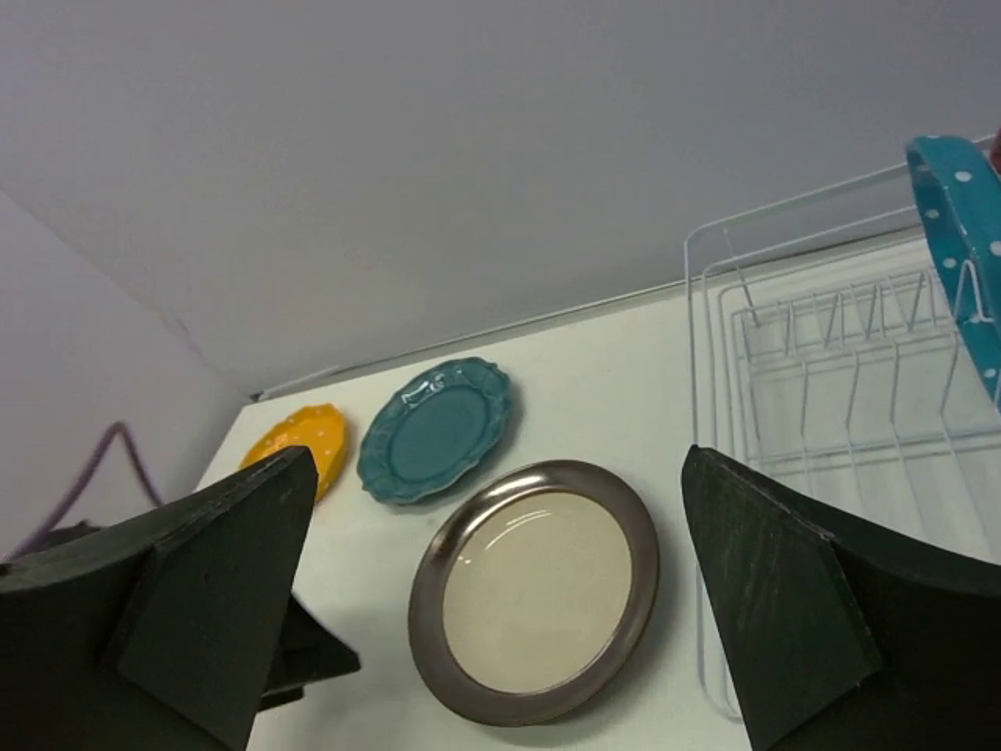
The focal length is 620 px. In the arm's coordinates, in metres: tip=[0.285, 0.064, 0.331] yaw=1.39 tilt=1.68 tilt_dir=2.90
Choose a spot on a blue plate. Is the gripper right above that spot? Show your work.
Blue plate: at (957, 186)
Where the gripper would land: below the picture
Error right in the picture: about 0.197 m
Error up in the picture: about 0.205 m
Picture right, in the arm's axes = (cos(yaw), sin(yaw)) = (cos(1.39), sin(1.39)) = (0.180, 0.984)
Picture up, in the arm's axes = (-sin(yaw), cos(yaw)) = (-0.984, 0.180)
Move = error right * picture right + error up * picture up = 0.197 * (0.180, 0.984) + 0.205 * (-0.984, 0.180) = (-0.166, 0.231) m
New position = tip + move = (0.285, 0.064) + (-0.166, 0.231) = (0.119, 0.295) m
Length of the move = sqrt((-0.166)^2 + 0.231^2) = 0.284 m
Lined up (within 0.02 m)? 0.284 >= 0.02, so no
